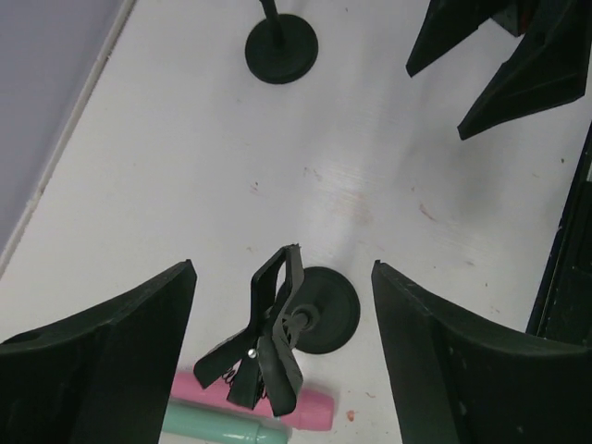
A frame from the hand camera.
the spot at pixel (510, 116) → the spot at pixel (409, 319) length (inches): 9
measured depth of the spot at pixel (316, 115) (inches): 20
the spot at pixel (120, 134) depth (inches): 22
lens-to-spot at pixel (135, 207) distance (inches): 21
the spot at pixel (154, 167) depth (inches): 21
